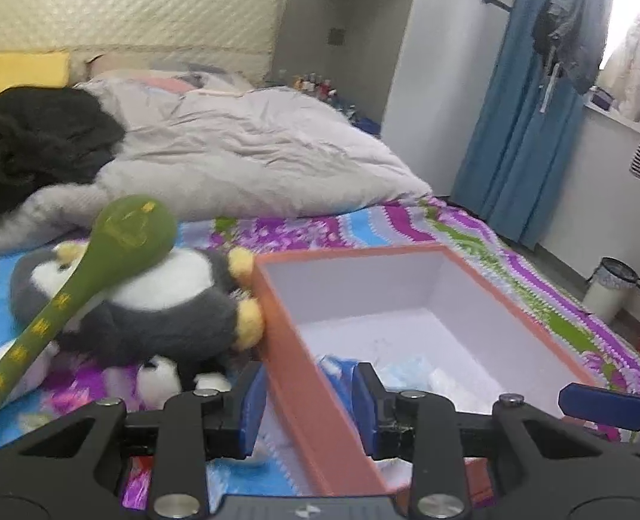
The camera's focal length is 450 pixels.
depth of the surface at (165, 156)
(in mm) I'd estimate 848 millimeters.
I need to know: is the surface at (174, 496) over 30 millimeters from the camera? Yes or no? yes
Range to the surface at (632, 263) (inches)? 76.0 inches, roughly.
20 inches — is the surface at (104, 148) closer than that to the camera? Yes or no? no
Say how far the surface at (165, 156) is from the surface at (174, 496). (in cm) 87.3 centimeters
